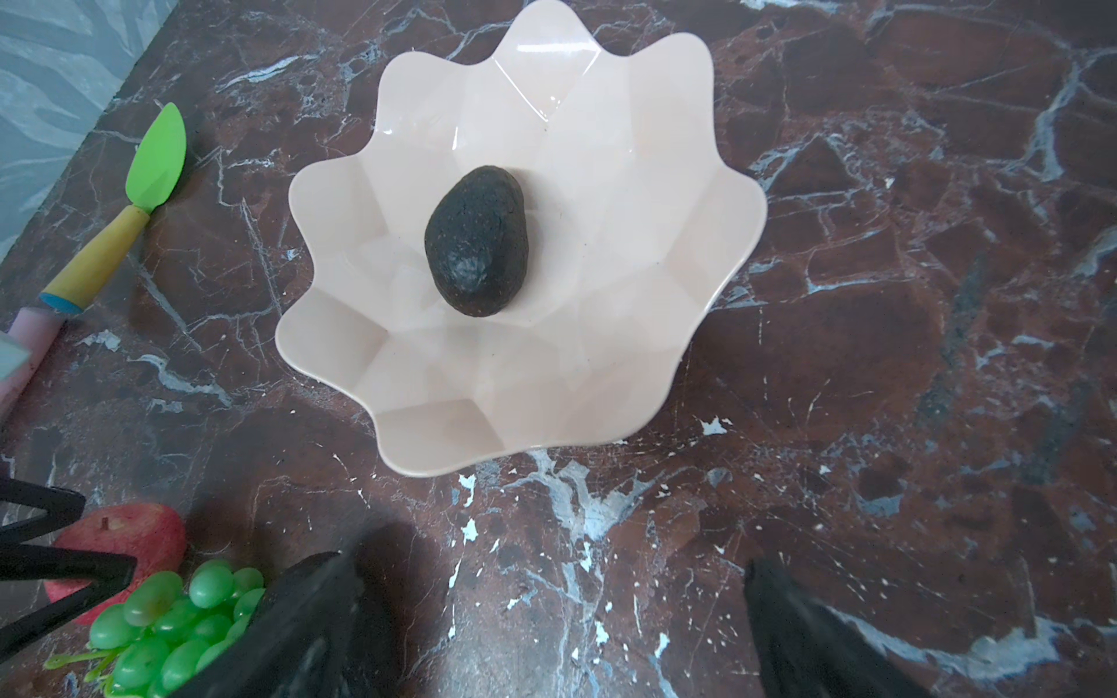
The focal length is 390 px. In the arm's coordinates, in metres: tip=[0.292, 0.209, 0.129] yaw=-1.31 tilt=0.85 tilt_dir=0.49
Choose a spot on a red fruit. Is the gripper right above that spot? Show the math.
Red fruit: pixel (141, 531)
Going straight down, the gripper lands at: (600, 538)
Offset right in the image ≈ -0.263 m
Offset up in the image ≈ 0.002 m
Image right, in the arm's axes = (cos(yaw), sin(yaw)) = (cos(-1.31), sin(-1.31)) = (0.258, -0.966)
Image up, in the arm's axes = (-sin(yaw), cos(yaw)) = (0.966, 0.258)
Move = offset right × image right + offset up × image up = -0.263 × (0.258, -0.966) + 0.002 × (0.966, 0.258) = (-0.066, 0.255) m
New position = tip + move = (0.292, 0.209) + (-0.066, 0.255) = (0.226, 0.464) m
Distance to move = √((-0.066)² + 0.255²) = 0.263 m
Lined up (within 0.02 m)? 0.263 ≥ 0.02, so no
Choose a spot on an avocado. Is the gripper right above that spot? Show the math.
Avocado: pixel (475, 241)
Going straight down, the gripper lands at: (600, 538)
Offset right in the image ≈ -0.051 m
Offset up in the image ≈ 0.136 m
Image right, in the arm's axes = (cos(yaw), sin(yaw)) = (cos(-1.31), sin(-1.31)) = (0.258, -0.966)
Image up, in the arm's axes = (-sin(yaw), cos(yaw)) = (0.966, 0.258)
Move = offset right × image right + offset up × image up = -0.051 × (0.258, -0.966) + 0.136 × (0.966, 0.258) = (0.118, 0.084) m
New position = tip + move = (0.292, 0.209) + (0.118, 0.084) = (0.410, 0.293) m
Distance to move = √(0.118² + 0.084²) = 0.145 m
Lined up (within 0.02 m)? 0.145 ≥ 0.02, so no
